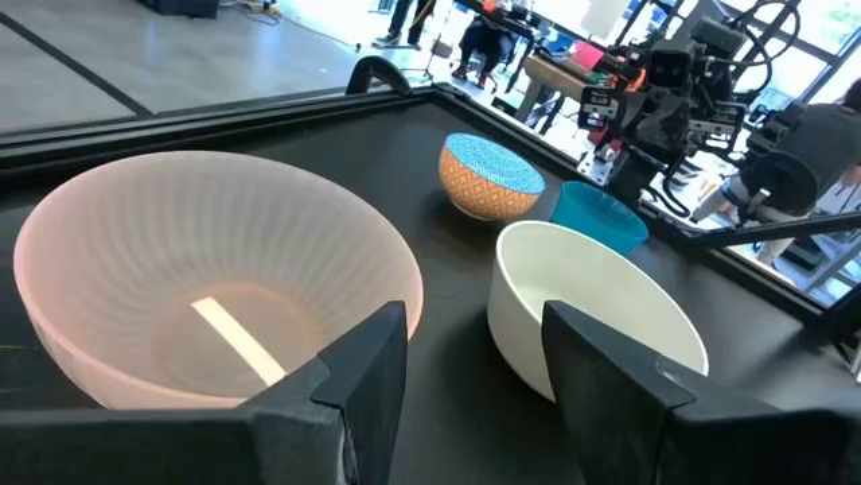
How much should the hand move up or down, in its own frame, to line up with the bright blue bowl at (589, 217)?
down 8 centimetres

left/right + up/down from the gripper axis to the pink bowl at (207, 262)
left 15 centimetres / down 4 centimetres

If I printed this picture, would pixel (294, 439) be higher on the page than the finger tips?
nope

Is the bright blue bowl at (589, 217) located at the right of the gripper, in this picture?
yep

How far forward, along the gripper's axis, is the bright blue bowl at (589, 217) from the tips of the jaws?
36 centimetres

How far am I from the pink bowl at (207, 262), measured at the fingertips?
21 centimetres

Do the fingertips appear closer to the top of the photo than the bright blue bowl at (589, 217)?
nope

